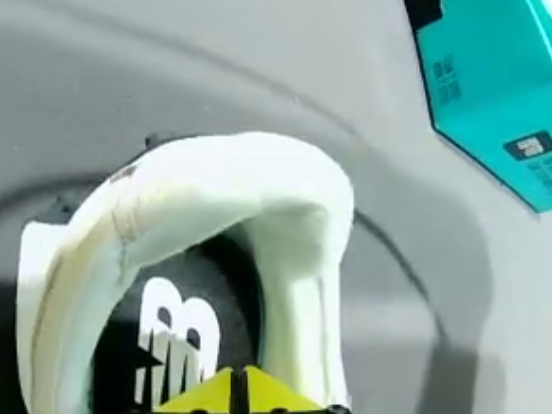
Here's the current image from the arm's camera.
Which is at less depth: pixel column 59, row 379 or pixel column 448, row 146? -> Pixel column 59, row 379.
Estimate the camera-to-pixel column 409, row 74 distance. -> 0.365 m.
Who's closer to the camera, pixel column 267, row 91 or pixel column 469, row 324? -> Pixel column 267, row 91.
